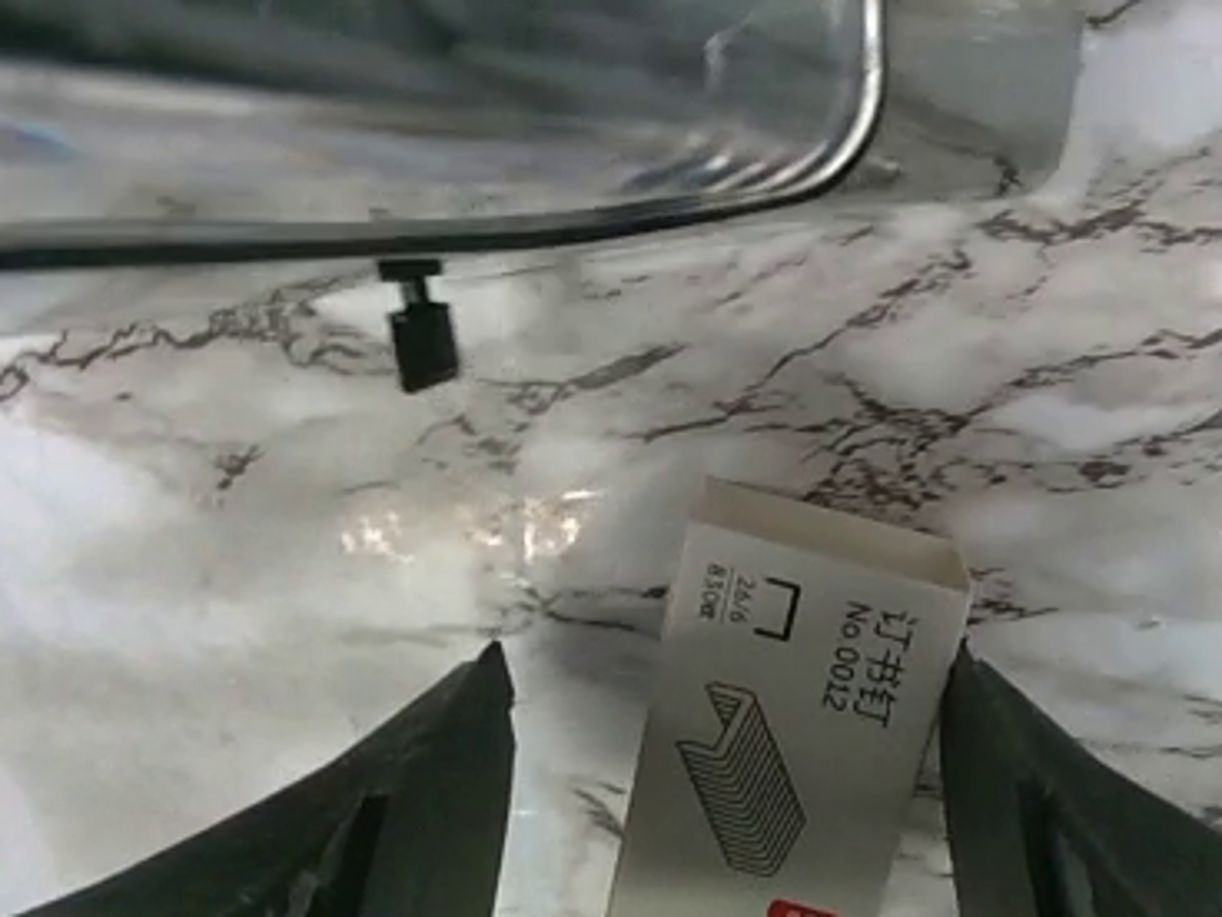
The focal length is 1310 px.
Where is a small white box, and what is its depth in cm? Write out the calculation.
Location: (815, 622)
Endpoints: (651, 706), (915, 775)
Span in the image = √((915 − 651)² + (775 − 706)²) = 273 px
Physical span ≈ 2.9 cm
Depth = focal length × physical span ÷ span in the image = 1310 × 2.9 ÷ 273 = 13.9 cm
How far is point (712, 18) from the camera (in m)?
0.129
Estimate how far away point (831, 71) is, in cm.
13.0
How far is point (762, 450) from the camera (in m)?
0.147
